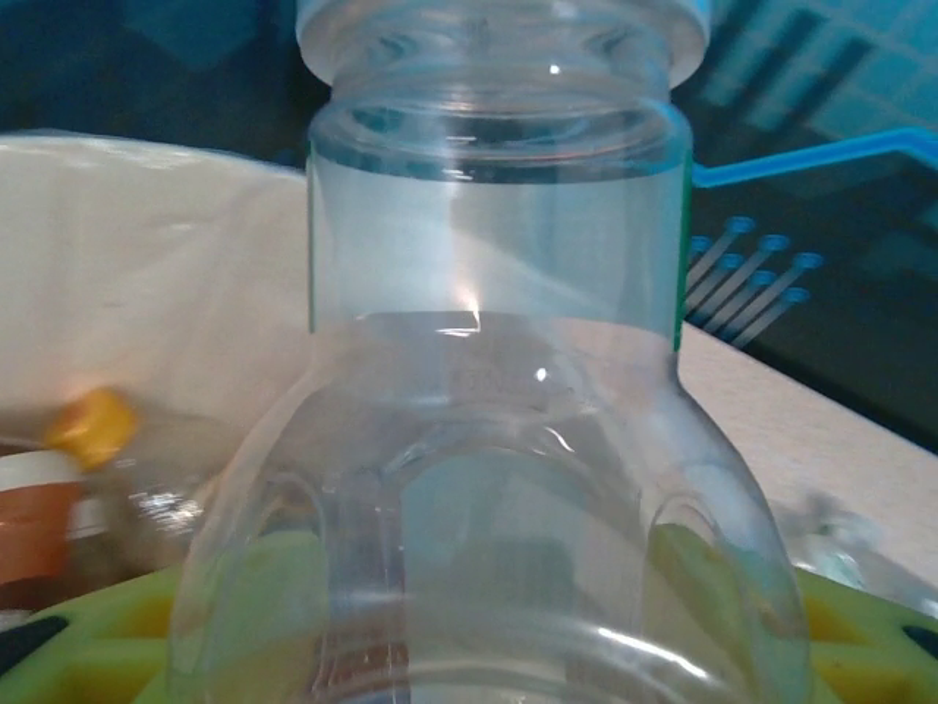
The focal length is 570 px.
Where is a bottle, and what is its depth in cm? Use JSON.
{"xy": [154, 465], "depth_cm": 25.3}
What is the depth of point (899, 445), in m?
0.623
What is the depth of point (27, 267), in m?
0.177
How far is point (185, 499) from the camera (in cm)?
25.8
